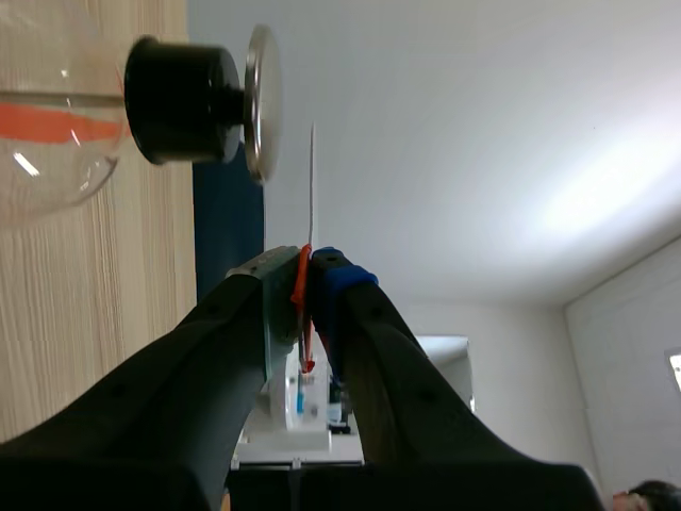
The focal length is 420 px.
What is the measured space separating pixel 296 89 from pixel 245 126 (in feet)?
3.73

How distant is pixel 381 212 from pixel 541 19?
3.078 feet

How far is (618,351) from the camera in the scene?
2230mm

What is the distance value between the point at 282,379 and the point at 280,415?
193mm

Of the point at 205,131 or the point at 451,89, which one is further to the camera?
the point at 451,89

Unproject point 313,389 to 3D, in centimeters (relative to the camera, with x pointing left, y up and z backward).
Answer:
(20.7, -83.2, -254.4)

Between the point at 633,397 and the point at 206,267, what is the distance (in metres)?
2.37

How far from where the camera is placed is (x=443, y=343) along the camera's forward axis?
271.6cm

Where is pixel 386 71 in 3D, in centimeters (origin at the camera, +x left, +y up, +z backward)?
(-10.6, 48.4, -110.7)

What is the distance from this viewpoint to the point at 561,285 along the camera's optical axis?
2440 mm

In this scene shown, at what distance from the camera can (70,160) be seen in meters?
0.27

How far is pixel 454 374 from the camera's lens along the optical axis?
2.74 meters

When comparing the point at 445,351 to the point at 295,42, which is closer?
the point at 295,42

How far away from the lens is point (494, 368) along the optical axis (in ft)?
8.61

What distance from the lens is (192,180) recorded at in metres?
0.54

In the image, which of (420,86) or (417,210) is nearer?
(420,86)

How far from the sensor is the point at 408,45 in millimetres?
1030

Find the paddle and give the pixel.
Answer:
[313, 181]

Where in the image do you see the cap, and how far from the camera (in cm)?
(258, 101), 11.3 cm
